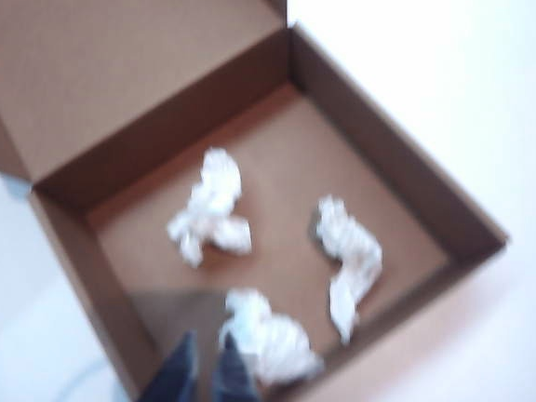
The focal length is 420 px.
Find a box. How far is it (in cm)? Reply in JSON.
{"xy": [98, 69], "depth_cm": 28.0}
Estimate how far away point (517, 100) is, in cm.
30.1
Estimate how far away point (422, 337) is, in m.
0.261
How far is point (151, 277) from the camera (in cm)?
29.0
